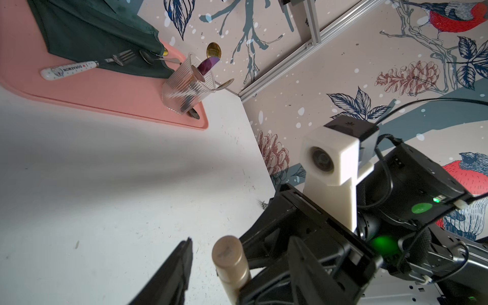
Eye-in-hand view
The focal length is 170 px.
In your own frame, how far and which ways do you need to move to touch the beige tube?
0.3 inches left, 0.4 inches down and 0.0 inches back
